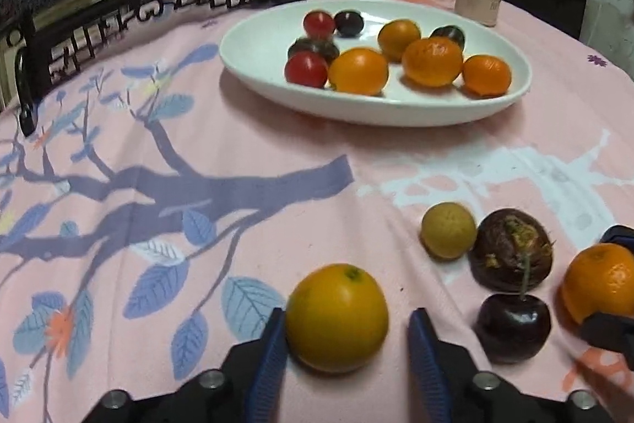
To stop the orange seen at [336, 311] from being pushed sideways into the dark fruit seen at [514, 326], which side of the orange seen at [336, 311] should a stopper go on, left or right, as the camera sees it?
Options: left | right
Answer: right
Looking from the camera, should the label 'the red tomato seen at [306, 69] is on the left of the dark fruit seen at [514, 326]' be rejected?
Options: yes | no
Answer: no
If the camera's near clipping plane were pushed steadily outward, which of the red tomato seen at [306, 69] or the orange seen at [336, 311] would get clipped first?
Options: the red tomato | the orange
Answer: the orange
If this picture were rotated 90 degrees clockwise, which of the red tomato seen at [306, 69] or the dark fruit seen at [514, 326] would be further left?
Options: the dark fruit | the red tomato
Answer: the dark fruit
